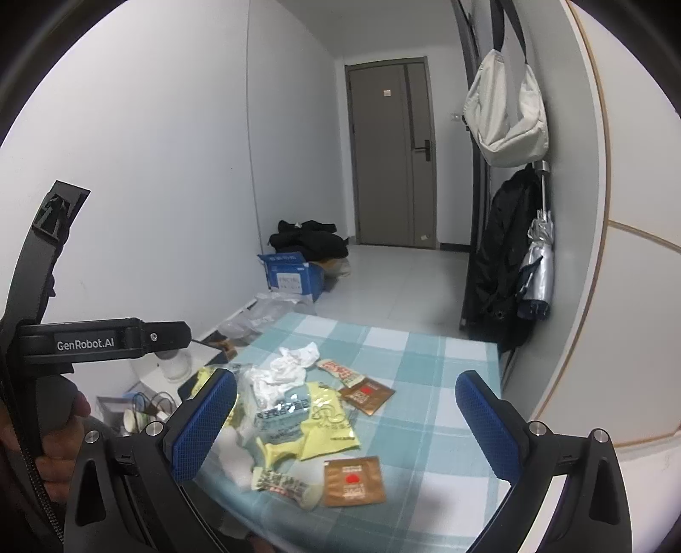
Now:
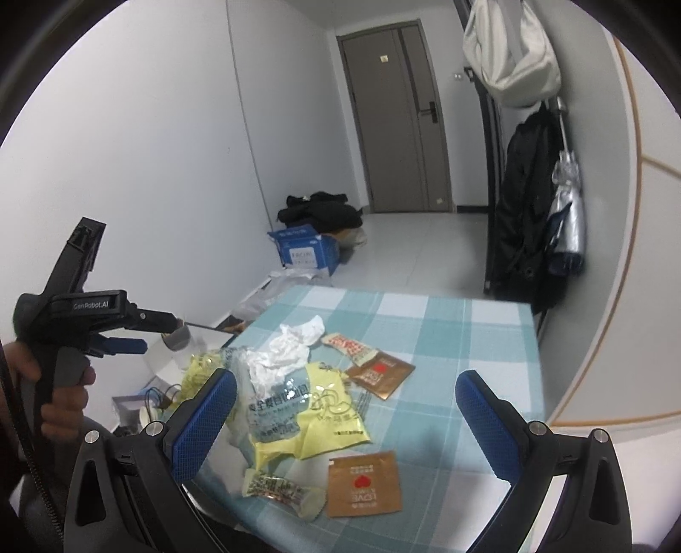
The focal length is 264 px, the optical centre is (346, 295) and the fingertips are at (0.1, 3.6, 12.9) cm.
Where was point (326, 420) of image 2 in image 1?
[325, 428]
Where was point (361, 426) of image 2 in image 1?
[353, 434]
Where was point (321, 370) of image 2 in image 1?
[320, 388]
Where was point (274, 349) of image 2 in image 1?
[275, 368]
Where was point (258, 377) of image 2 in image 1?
[261, 391]
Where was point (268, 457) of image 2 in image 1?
[277, 455]
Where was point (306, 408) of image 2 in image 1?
[307, 418]
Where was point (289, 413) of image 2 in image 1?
[293, 421]
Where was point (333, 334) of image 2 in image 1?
[327, 360]
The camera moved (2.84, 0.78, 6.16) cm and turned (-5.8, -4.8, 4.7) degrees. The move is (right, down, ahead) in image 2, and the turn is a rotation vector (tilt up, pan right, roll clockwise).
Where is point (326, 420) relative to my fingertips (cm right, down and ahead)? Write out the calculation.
In image 1: (325, 428)
Lens distortion: small
With the camera's turn undone = (325, 428) rotated by (5.8, 4.8, -4.7) degrees = (357, 396)
Parallax in x = 357 - 326 = 31 px
Pixels from centre = 357 - 346 = 11 px
Depth = (focal length * move right - pixels from centre * move ahead) / parallax = (264 * 2.84 - 11 * 6.16) / 31 = (749.76 - 67.76) / 31 = 682 / 31 = 22.0 cm
Right of the camera: about -1.8 cm
Down from the camera: about 11.3 cm
Offset = (right, down, depth) - fingertips = (-1.8, 11.3, 22.0) - (0.1, 3.6, 12.9) = (-1.9, 7.7, 9.1) cm
Between the fingers? no
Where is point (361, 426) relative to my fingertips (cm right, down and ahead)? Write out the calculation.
In image 1: (353, 434)
Lens distortion: too large to triangulate
Depth: about 21.1 cm
Right of the camera: about 1.3 cm
Down from the camera: about 11.5 cm
Offset = (right, down, depth) - fingertips = (1.3, 11.5, 21.1) - (0.1, 3.6, 12.9) = (1.2, 7.9, 8.2) cm
Between the fingers? no
